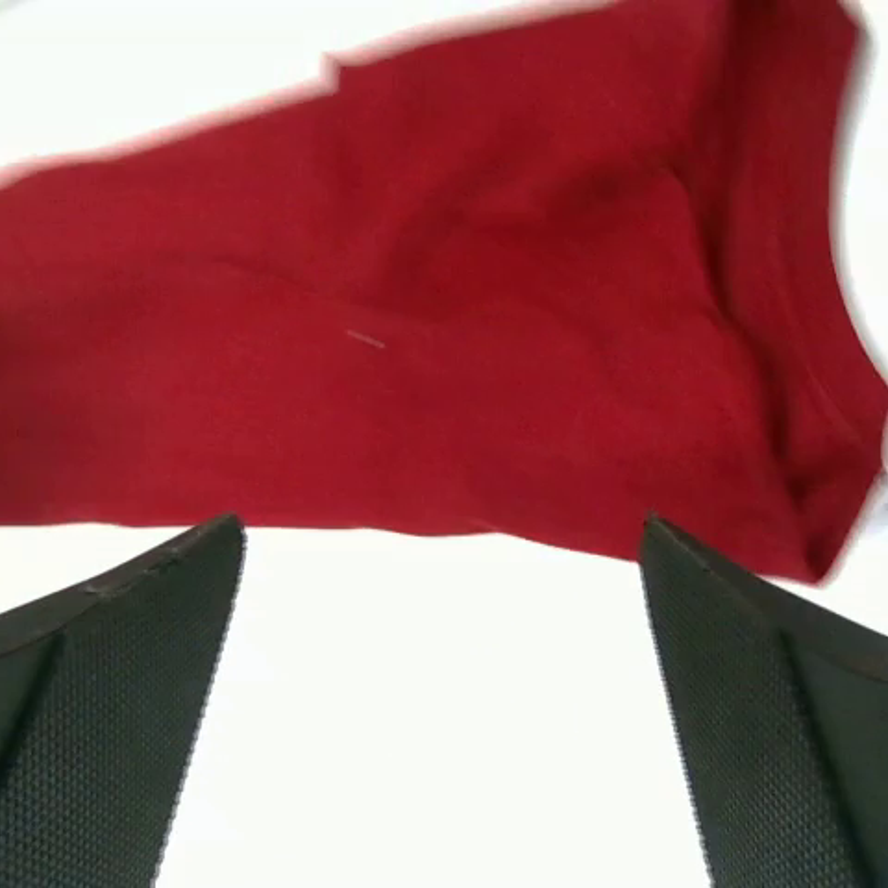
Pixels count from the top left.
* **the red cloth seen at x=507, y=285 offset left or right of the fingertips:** right 2 centimeters
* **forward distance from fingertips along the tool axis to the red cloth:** 17 centimeters
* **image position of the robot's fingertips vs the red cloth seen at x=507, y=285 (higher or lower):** lower
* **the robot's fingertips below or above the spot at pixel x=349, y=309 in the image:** below
